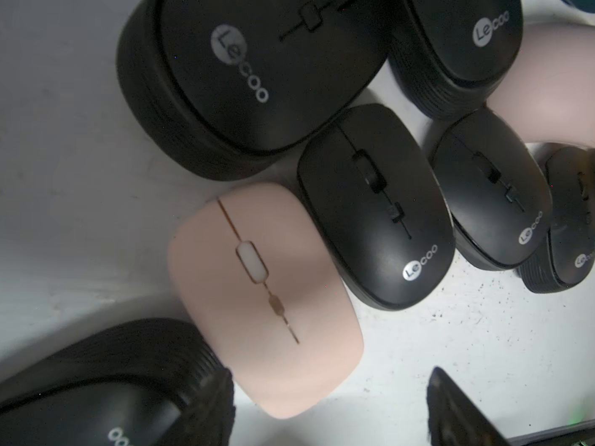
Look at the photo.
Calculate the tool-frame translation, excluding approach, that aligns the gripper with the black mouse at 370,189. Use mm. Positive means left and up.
[-17, 46]
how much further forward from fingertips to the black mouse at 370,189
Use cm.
4.7
